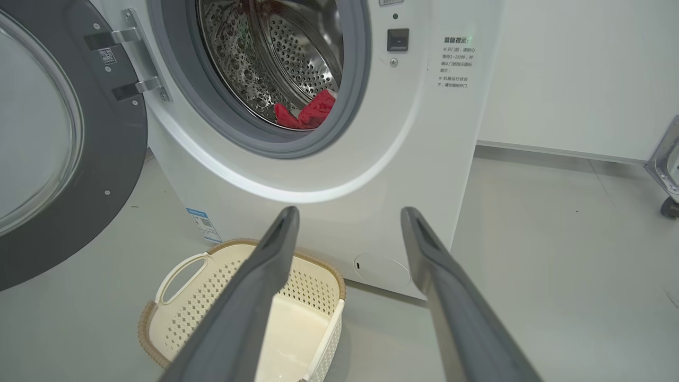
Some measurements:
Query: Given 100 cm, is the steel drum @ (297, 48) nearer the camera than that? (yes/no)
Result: yes
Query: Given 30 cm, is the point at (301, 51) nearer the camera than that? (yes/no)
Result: no
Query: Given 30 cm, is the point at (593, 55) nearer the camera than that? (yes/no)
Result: no
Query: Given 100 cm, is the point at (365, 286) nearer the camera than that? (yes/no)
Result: yes
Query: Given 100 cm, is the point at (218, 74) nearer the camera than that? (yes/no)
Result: yes
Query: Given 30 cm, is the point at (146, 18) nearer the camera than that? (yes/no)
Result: no
